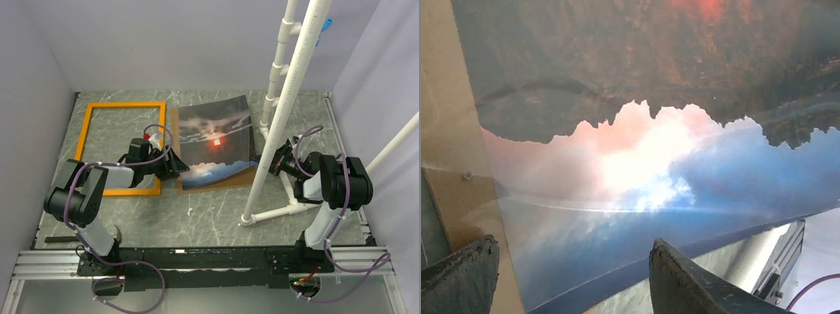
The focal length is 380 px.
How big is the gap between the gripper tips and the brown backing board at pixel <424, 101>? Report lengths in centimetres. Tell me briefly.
Estimated at 7.3 cm.

